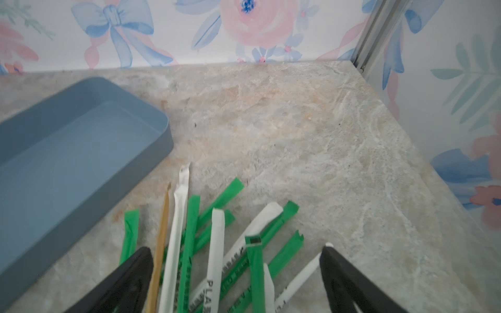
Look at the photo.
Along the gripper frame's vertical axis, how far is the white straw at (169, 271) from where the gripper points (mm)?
Down 66 mm.
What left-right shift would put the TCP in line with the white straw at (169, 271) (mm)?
Left 63 mm.
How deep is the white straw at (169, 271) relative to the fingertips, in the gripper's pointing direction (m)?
0.034 m.
